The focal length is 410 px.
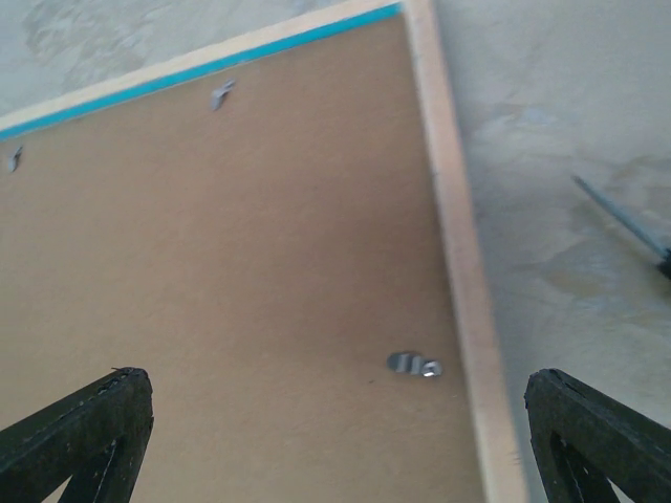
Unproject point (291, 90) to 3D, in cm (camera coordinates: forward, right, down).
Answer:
(24.9, -2.7, -9.6)

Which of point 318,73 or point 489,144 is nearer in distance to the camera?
point 489,144

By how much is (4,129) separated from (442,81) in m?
0.325

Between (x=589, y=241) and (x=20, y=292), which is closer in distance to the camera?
(x=589, y=241)

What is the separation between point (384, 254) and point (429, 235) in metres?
0.024

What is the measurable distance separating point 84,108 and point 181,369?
204 millimetres

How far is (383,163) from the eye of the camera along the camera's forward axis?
21.8 centimetres

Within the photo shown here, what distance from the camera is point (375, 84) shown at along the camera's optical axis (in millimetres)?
232

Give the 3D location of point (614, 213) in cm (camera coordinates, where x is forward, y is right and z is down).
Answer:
(17.8, 12.2, -1.6)

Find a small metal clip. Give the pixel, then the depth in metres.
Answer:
(415,365), 0.183 metres

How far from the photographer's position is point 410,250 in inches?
7.91

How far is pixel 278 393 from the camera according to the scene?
200 millimetres

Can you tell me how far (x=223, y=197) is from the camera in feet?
0.804

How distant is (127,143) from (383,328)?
21.9cm

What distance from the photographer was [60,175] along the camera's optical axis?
0.293m

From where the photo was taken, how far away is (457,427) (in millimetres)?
172

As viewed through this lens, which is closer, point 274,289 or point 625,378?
point 625,378

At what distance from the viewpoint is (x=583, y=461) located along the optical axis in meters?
0.080
